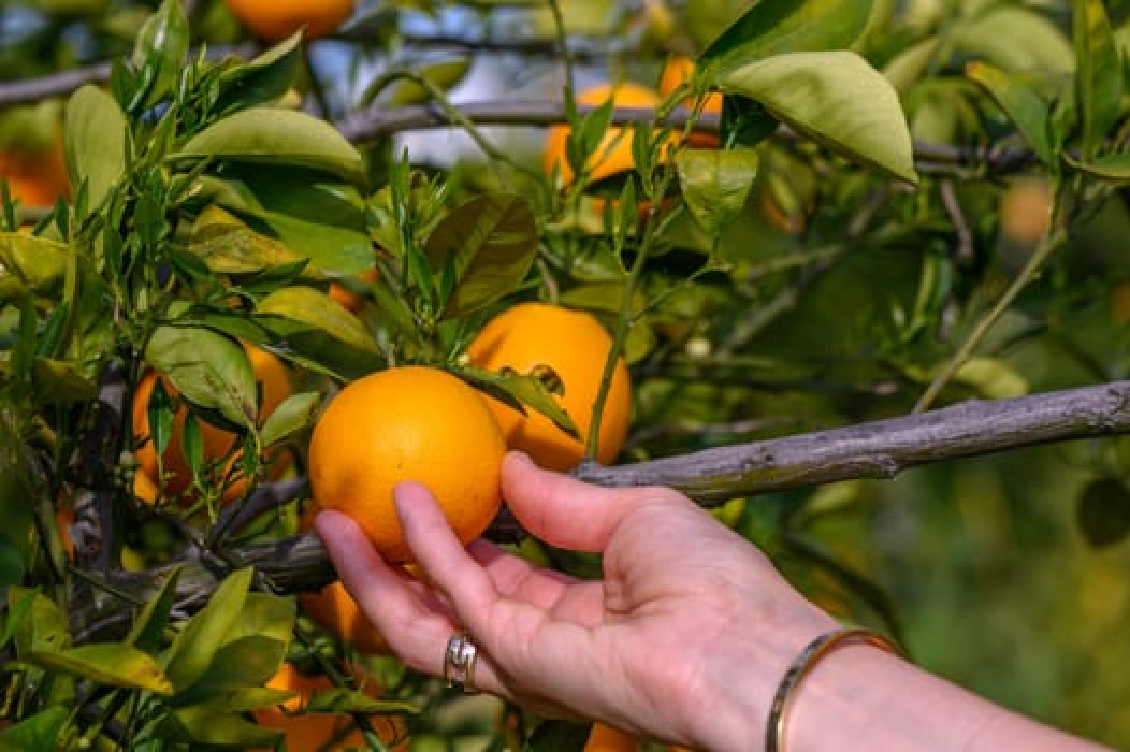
Q: Find the depth of the sunlit leaf located at x=832, y=106. Roughly is fine. Tell me briefly.
A: Somewhere near 94 centimetres.
Q: depth of the point at x=56, y=340
Roughly is fine. Tell me briefly.
A: The point at x=56, y=340 sits about 87 centimetres away.
Q: does the orange fruit located at x=407, y=452 sit further than 67 centimetres away from the lens
Write 1 for yes and 0 for no.
A: 1
Q: Work out how far the point at x=243, y=415 is from the camera's viewpoint. Roughly is fine. Tell me briefly.
A: It's roughly 91 centimetres from the lens.
Q: Based on this photo, what's the distance between the sunlit leaf located at x=832, y=106 and the orange fruit located at x=407, y=452? Roughly is fine. Tell me briefly.
A: About 20 centimetres apart.
Q: Tell me if the point at x=372, y=529 is nearer to the camera than 40 centimetres. Write 1 for yes and 0 for no.
A: 0
Q: Can you tell how far the point at x=387, y=527 is from the camera? Roughly is fine. Tell me briefly.
A: Roughly 95 centimetres.
